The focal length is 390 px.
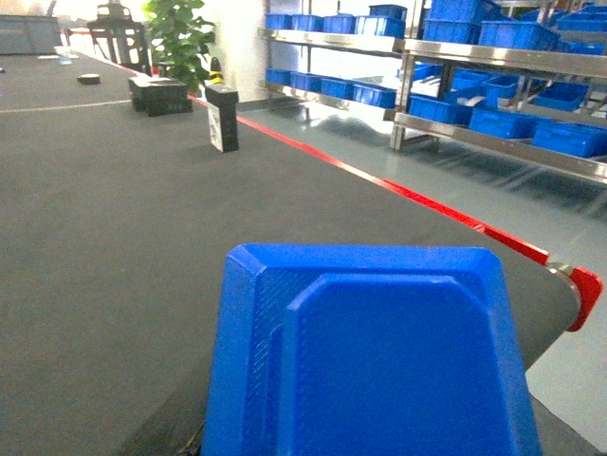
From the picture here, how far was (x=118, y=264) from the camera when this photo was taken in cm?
48.5

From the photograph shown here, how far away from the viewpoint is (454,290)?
6.6 centimetres

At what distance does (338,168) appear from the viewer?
808mm

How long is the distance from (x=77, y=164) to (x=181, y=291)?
525 millimetres

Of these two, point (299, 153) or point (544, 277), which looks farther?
point (299, 153)

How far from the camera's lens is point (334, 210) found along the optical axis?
64.1 cm

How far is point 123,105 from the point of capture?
1.254m

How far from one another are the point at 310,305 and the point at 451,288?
2.4cm

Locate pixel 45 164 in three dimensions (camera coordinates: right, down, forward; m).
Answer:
(-0.546, -0.150, 0.783)

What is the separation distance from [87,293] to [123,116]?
2.847 ft

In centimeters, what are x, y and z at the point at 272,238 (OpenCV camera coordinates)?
(-5.7, 0.2, 55.2)

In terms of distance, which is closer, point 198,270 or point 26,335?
point 26,335

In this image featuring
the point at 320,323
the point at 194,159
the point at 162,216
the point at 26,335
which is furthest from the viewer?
the point at 194,159

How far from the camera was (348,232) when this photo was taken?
0.577 meters

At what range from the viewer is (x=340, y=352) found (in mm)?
65

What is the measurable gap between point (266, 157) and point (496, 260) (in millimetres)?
816

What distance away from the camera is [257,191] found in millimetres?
698

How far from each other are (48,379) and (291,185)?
1.607 ft

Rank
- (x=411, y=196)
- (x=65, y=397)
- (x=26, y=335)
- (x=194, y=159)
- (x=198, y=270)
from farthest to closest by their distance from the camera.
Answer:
(x=194, y=159), (x=411, y=196), (x=198, y=270), (x=26, y=335), (x=65, y=397)

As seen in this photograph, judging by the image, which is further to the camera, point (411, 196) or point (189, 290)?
point (411, 196)

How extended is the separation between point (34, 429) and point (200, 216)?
1.198 feet

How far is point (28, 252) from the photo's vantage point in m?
0.503

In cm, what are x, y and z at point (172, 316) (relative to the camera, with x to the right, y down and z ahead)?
(-14.8, 8.4, 40.7)
